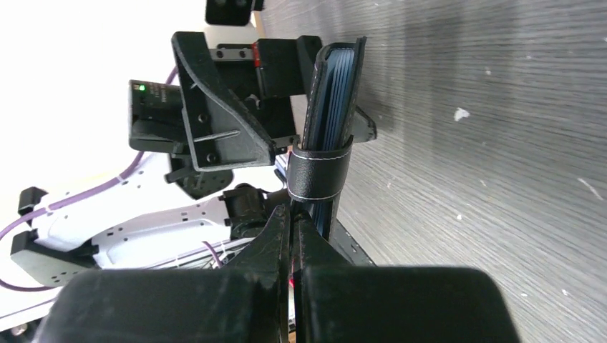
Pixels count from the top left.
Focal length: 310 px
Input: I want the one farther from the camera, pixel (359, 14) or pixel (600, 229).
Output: That would be pixel (359, 14).
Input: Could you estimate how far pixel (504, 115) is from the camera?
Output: I'd estimate 13.7 centimeters.
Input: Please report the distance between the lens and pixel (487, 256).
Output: It's 17.2 centimeters away.
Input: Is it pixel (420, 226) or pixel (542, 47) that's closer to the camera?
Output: pixel (542, 47)
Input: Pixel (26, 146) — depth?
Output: Approximately 65.6 centimeters.
